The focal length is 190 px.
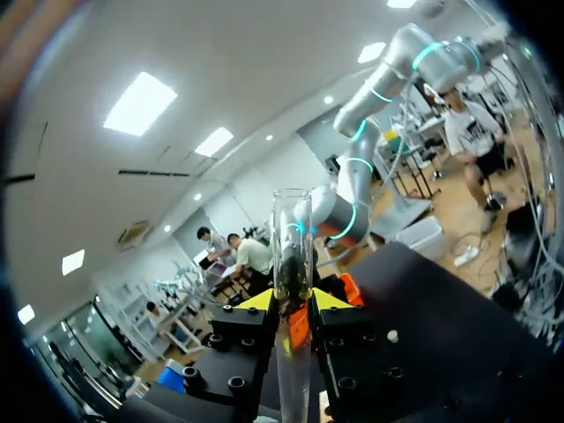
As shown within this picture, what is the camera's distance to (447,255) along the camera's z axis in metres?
1.17

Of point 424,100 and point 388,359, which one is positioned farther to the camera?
point 424,100

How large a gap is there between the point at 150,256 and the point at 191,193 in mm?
2527

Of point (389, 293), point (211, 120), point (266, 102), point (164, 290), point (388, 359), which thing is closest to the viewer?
point (388, 359)

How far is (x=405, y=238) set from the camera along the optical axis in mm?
1498

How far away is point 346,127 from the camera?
1.874ft

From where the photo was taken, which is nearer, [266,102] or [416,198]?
[416,198]

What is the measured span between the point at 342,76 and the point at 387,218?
10.994ft

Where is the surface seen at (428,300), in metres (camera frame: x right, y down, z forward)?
(0.322, 0.188, 0.323)

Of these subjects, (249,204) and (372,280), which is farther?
(249,204)

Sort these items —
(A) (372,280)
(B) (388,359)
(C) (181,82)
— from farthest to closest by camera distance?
(C) (181,82) > (A) (372,280) > (B) (388,359)

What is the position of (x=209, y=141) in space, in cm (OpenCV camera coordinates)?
(-132.1, -127.7, 261.3)

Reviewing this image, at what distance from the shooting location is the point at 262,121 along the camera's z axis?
3.35 m

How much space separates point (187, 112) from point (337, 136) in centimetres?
444.3

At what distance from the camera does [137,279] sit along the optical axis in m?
3.40

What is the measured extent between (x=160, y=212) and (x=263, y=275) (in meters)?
3.04

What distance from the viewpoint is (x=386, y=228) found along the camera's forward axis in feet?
7.12

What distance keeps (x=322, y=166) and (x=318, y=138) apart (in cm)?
86.7

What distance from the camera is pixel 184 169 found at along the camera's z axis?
288.6 cm

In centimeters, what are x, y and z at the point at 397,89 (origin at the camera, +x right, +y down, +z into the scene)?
(29.6, -37.0, 36.7)

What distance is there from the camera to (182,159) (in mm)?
2527

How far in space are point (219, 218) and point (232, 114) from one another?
142.88 inches

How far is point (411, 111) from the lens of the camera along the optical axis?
3.46 metres
